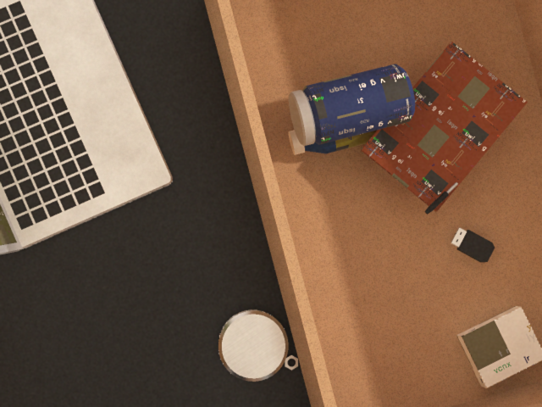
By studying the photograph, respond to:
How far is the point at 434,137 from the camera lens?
1.139 metres

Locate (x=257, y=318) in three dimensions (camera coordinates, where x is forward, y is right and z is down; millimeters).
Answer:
(1142, -17, 139)

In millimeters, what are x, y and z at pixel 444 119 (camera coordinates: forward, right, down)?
(1140, 209, -101)

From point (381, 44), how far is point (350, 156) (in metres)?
0.150

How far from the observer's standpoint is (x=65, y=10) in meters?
1.178

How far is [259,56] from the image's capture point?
119.7 centimetres

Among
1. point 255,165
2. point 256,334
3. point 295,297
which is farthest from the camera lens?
point 256,334

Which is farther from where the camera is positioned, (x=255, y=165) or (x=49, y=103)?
(x=49, y=103)

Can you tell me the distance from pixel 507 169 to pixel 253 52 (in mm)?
357

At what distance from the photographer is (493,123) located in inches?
44.78

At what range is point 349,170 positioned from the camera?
1193 mm

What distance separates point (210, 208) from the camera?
1183 millimetres

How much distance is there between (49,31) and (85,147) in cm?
15.1

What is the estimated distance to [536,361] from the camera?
1.164m

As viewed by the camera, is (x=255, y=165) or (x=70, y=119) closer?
(x=255, y=165)

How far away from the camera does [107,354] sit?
1163 millimetres

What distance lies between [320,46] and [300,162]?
15.1 centimetres
